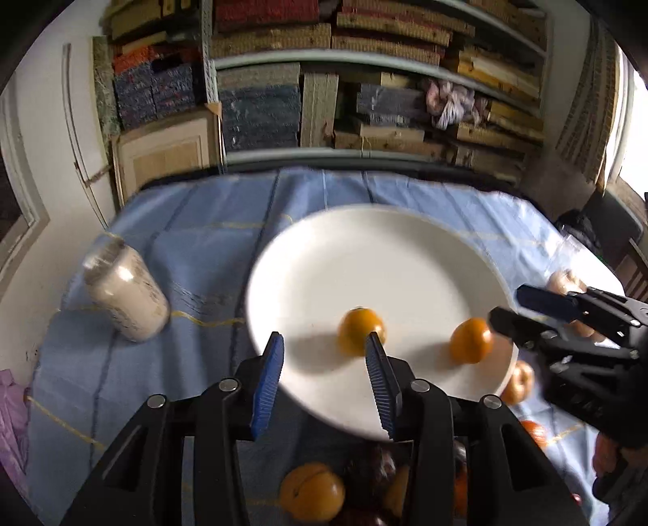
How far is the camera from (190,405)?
66mm

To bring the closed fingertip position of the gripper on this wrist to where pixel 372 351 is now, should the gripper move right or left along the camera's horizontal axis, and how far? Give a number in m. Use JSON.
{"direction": "right", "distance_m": 0.021}

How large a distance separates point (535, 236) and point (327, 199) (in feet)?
1.35

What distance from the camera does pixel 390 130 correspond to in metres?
1.07

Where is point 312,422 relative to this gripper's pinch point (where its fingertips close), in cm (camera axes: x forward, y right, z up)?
(3.0, -0.9, -7.4)

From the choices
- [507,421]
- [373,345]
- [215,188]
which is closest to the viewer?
[507,421]

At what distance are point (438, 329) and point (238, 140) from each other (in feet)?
4.11

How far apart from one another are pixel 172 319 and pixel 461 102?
1.43 m

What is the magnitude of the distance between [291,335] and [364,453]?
0.11 m

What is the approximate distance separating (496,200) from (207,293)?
56.3 cm

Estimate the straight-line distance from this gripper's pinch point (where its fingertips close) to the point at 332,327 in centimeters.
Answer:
9.0

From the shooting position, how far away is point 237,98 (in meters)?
0.92

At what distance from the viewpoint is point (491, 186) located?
19.84 inches

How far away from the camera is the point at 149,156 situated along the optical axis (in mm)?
912

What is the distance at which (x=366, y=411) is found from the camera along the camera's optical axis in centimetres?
15.3

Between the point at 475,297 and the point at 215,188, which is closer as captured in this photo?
the point at 475,297

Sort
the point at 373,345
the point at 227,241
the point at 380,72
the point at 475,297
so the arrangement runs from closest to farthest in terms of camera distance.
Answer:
1. the point at 373,345
2. the point at 475,297
3. the point at 227,241
4. the point at 380,72

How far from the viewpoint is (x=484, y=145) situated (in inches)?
40.82

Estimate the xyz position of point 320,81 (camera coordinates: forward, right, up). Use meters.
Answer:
(0.917, -0.022, 0.917)

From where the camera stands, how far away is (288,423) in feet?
0.53

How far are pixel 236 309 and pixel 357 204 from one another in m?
0.24

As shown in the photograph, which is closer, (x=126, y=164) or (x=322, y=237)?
(x=322, y=237)

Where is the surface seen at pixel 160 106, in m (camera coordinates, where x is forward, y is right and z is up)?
(0.863, -0.867, 0.890)

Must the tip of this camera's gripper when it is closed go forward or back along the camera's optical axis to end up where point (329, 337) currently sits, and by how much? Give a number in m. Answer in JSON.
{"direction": "forward", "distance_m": 0.080}

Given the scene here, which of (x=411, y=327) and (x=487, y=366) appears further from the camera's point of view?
(x=411, y=327)

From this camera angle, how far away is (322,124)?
108.3 cm

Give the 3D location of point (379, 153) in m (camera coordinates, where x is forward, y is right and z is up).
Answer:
(1.156, 0.283, 0.630)
